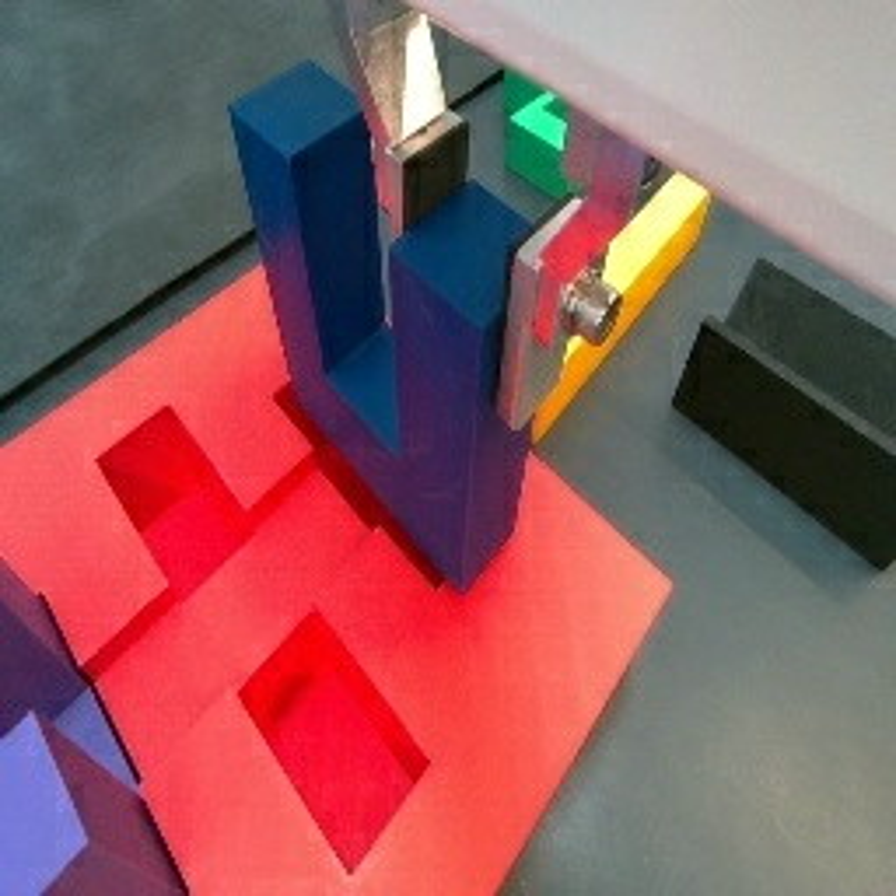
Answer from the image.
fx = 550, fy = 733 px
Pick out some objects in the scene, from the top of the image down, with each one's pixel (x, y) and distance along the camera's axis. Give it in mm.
1. green block: [533, 148]; 415 mm
2. yellow block: [652, 246]; 331 mm
3. black angled block: [799, 386]; 261 mm
4. red board with slots: [299, 701]; 225 mm
5. purple block: [68, 827]; 113 mm

